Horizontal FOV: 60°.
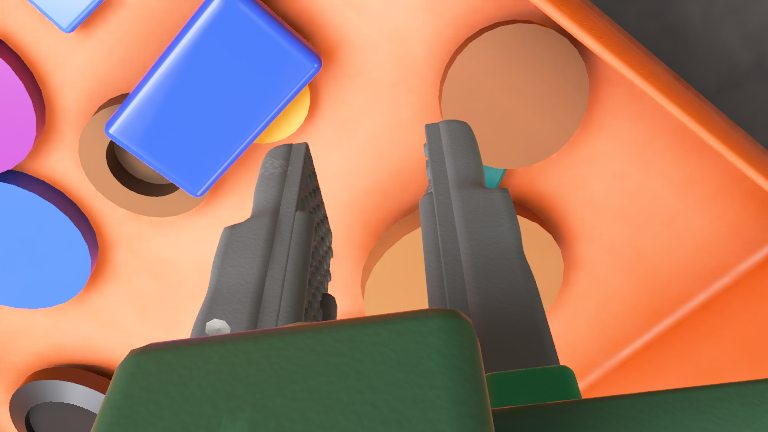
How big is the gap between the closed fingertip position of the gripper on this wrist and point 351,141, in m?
0.181

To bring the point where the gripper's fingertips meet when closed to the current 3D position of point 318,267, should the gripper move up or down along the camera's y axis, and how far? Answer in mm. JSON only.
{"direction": "down", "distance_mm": 19}

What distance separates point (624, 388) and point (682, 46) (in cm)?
21.2

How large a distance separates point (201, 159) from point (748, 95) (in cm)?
26.5

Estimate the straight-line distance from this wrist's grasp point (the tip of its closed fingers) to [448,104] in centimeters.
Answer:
15.5

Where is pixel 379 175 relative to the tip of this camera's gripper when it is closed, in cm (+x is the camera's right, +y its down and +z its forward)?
(0.0, -1.3, 19.0)

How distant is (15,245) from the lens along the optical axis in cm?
36.1

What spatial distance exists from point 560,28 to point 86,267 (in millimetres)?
277

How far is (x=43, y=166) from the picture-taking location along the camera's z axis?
1.133ft

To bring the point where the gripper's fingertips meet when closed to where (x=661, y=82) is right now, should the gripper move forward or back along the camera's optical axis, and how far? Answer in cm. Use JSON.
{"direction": "forward", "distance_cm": 8.7}

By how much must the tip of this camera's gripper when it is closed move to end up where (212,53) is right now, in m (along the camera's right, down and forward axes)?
(-0.071, -0.061, 0.127)

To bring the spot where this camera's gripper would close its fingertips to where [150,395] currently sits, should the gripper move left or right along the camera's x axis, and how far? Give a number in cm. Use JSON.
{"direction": "left", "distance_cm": 1.7}

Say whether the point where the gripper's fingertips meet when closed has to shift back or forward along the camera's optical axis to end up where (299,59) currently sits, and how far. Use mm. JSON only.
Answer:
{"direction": "forward", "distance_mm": 130}

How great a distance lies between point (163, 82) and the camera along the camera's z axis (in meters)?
0.291

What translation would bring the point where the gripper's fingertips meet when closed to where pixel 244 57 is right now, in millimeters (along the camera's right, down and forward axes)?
(-58, -60, 128)

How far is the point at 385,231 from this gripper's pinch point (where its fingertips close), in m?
0.212

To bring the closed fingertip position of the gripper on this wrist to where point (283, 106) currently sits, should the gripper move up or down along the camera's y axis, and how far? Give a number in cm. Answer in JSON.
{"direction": "up", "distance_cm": 4.1}

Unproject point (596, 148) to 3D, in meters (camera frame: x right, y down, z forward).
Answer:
(0.108, -0.034, 0.338)

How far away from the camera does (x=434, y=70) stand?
0.314 m

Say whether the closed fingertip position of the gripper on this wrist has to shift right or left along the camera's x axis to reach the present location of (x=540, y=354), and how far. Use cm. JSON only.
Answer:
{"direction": "right", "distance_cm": 2.3}
